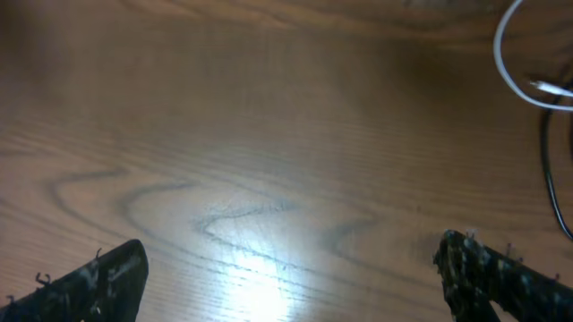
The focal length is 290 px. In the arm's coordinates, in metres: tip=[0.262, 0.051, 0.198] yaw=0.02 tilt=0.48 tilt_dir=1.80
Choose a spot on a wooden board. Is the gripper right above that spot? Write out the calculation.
Wooden board: pixel (281, 146)
Where the gripper would land: (306, 201)
Error right in the picture ≈ -0.026 m
Error up in the picture ≈ 0.058 m
Picture right, in the arm's axes = (cos(yaw), sin(yaw)) = (cos(0.02), sin(0.02)) = (1.000, 0.020)
Picture up, in the arm's axes = (-sin(yaw), cos(yaw)) = (-0.020, 1.000)
Move = error right · picture right + error up · picture up = -0.026 · (1.000, 0.020) + 0.058 · (-0.020, 1.000) = (-0.027, 0.057) m
Goal = tip + move = (0.262, 0.051) + (-0.027, 0.057) = (0.235, 0.108) m
Distance to move = √((-0.027)² + 0.057²) = 0.063 m
Lined up (within 0.02 m)? 0.063 ≥ 0.02, so no
